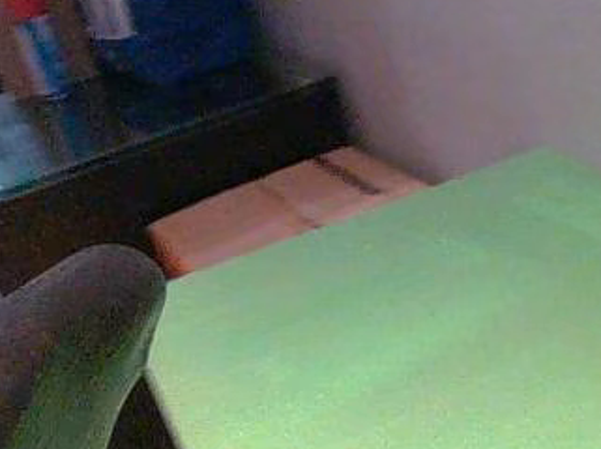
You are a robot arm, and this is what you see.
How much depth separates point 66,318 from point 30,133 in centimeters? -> 94.5 centimetres.
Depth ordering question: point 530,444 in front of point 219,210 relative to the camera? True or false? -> True.
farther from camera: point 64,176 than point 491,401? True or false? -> True.
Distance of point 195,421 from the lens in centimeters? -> 50.7 centimetres.
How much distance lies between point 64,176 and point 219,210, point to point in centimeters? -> 19.1 centimetres.
